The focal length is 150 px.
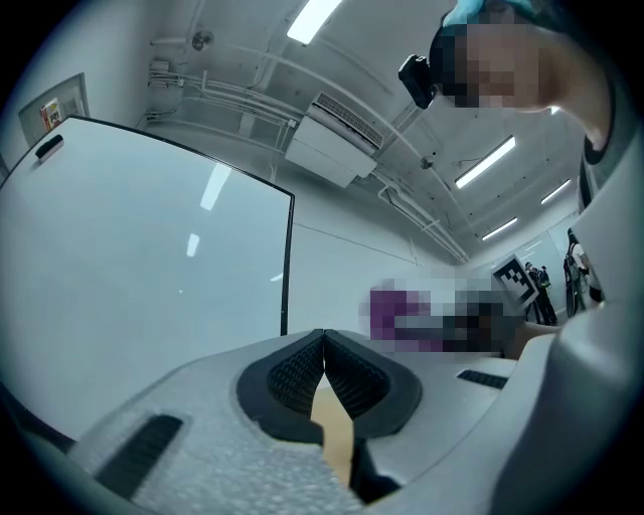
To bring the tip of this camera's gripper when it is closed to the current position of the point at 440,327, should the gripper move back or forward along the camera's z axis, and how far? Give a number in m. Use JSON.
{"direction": "forward", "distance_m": 0.039}

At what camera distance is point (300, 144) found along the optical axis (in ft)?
4.581

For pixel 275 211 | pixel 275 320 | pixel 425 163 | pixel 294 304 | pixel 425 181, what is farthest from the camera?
pixel 425 181

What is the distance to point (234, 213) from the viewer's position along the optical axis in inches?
17.10

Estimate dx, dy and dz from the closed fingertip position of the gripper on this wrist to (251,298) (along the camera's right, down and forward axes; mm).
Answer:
(-195, 62, 262)

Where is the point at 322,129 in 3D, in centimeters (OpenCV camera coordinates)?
(0.3, -125.1, 127.1)

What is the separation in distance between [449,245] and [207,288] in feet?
14.185

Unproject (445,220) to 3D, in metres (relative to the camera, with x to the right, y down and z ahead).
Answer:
(3.424, -0.937, 3.522)

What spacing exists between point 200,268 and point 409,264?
2.636m

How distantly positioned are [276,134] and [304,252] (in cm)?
163.8

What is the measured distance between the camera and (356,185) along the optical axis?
245.8 centimetres

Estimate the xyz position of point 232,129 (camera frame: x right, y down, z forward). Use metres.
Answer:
(-1.090, -1.534, 1.391)

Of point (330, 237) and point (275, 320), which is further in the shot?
point (330, 237)

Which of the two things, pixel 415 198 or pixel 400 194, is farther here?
pixel 415 198

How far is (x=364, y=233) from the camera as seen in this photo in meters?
1.997

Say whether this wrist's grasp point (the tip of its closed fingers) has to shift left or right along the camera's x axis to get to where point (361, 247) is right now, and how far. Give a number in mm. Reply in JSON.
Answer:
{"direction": "right", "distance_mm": 479}

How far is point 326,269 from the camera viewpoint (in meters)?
1.441

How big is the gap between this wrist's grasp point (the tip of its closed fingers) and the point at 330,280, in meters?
1.318

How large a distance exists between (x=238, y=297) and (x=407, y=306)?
371 millimetres

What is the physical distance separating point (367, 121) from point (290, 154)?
121.3cm

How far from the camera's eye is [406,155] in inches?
84.48

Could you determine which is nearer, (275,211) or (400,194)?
(275,211)

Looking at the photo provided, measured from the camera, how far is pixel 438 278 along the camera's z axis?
2657 millimetres

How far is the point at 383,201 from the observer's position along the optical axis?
2810mm

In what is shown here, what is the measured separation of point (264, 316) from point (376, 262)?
172.9 centimetres

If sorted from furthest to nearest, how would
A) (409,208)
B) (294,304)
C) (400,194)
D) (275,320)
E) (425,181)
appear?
(425,181) → (409,208) → (400,194) → (294,304) → (275,320)

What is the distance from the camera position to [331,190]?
205.1 cm
